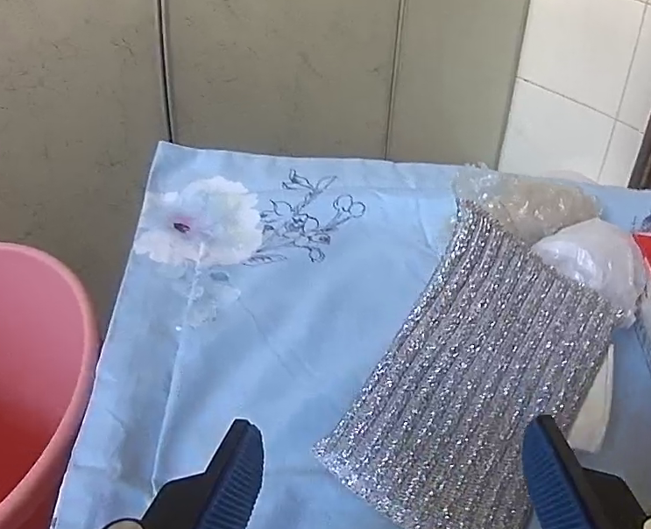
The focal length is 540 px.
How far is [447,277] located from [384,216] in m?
0.14

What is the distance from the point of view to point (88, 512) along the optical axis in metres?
0.17

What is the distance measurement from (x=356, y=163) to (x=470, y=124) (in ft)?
2.56

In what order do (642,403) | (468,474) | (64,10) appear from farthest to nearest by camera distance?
(64,10) → (642,403) → (468,474)

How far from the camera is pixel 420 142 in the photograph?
99.9cm

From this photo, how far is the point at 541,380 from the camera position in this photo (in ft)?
0.64

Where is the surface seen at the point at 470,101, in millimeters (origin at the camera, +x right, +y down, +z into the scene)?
(287, -334, 1033)

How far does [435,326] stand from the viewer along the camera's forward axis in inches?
7.83

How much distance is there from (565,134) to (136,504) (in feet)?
3.62

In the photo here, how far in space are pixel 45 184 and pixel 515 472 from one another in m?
0.61

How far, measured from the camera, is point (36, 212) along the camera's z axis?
0.60 m

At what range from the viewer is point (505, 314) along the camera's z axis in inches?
8.01

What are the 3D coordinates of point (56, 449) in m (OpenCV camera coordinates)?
(-0.112, 0.072, 0.192)

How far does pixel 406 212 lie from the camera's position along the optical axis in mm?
338

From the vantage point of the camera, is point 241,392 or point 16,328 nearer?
point 241,392

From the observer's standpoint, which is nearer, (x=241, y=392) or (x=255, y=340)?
(x=241, y=392)

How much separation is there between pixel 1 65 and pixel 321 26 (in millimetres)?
440

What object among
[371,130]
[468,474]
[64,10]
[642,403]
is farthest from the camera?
[371,130]

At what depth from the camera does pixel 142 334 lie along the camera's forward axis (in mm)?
250

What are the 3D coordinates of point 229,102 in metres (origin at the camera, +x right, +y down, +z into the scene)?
(-0.133, -0.219, 0.706)

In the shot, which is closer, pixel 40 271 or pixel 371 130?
pixel 40 271

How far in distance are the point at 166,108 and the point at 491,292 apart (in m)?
0.56

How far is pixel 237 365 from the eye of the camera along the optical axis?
24.4 centimetres
